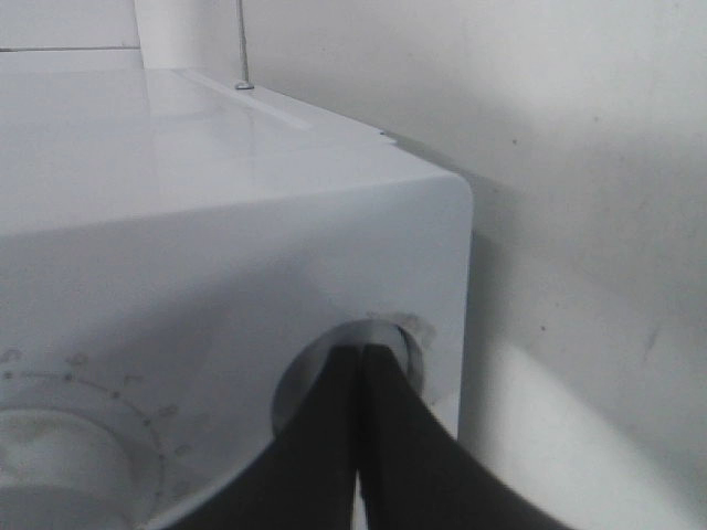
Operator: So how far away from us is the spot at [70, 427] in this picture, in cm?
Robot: Approximately 8.9 cm
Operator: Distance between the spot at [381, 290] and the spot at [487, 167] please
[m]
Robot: Approximately 0.046 m
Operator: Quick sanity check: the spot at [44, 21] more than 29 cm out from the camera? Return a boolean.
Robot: True
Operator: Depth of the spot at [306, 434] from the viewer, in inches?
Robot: Approximately 3.2 in
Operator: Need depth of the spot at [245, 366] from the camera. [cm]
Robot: Approximately 10.4 cm
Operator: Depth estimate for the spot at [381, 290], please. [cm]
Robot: Approximately 11.3 cm
